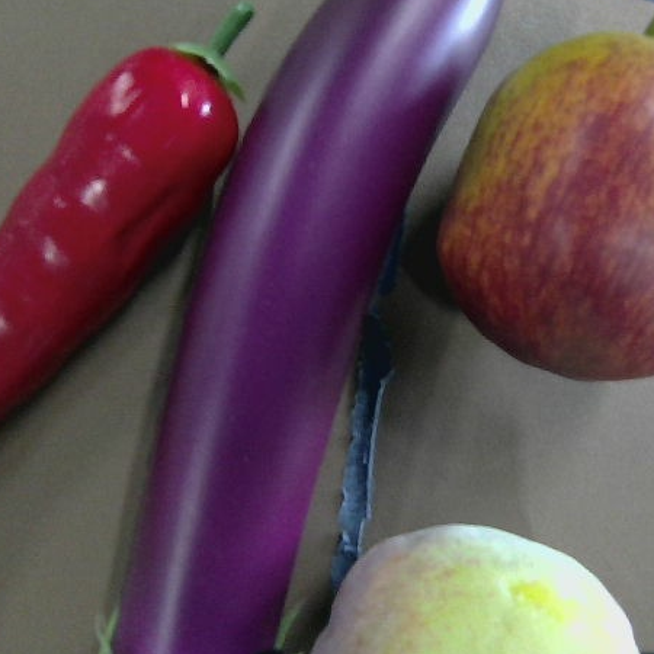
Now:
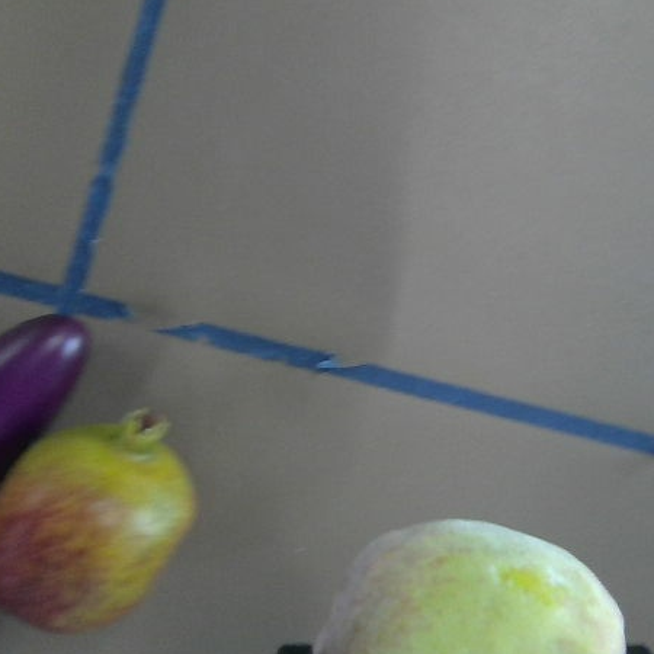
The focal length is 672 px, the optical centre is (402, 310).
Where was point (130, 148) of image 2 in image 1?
out of view
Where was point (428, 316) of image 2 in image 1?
out of view
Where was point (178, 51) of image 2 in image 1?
out of view
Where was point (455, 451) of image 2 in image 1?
out of view
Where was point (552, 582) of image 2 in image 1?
moved
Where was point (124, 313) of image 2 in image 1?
out of view
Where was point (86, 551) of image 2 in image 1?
out of view
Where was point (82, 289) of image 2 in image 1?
out of view
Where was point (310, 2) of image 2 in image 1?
out of view
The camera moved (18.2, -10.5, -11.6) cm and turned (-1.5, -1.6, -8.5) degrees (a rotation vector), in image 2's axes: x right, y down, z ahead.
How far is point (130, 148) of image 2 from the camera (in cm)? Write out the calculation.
Same point in image 1: out of view, so can't triangulate
Estimated depth ≈ 31.2 cm
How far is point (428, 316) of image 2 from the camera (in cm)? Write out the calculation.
Same point in image 1: out of view, so can't triangulate
Estimated depth ≈ 33.0 cm
